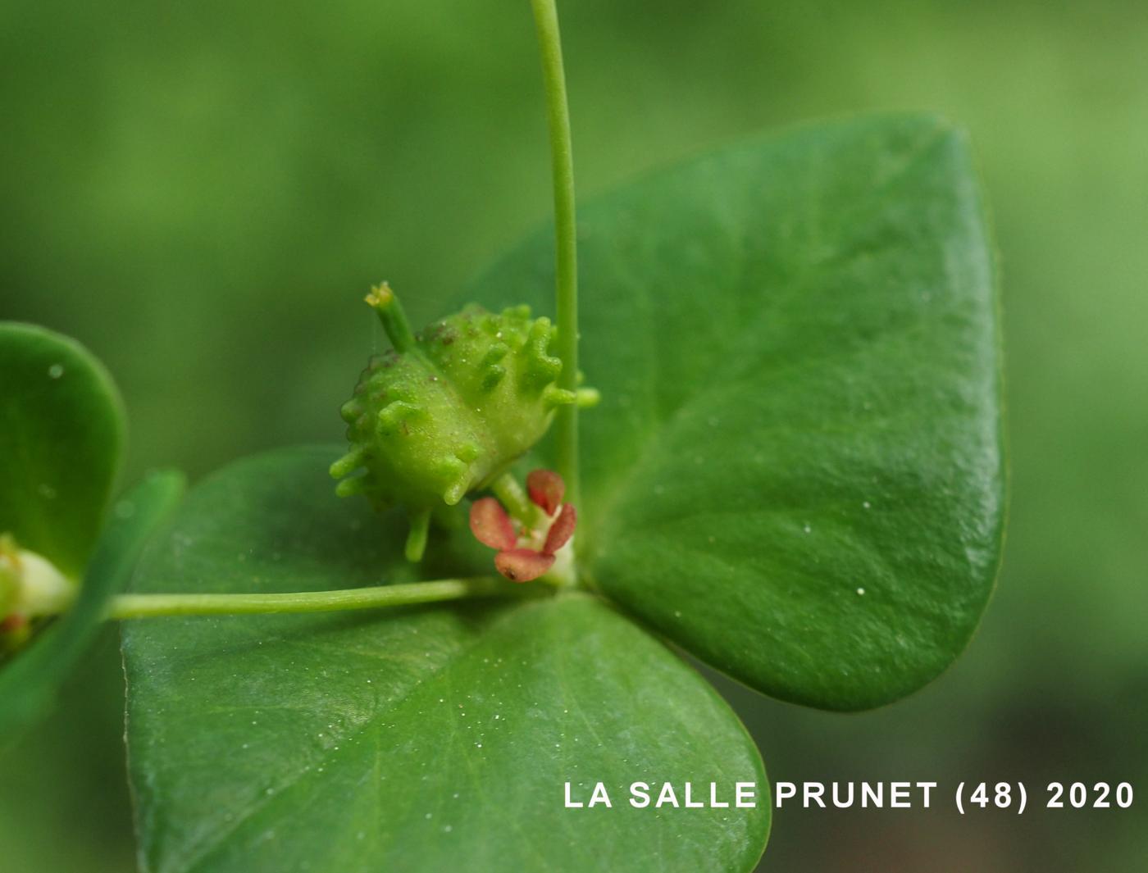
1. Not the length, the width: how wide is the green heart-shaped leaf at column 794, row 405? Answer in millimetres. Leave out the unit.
12
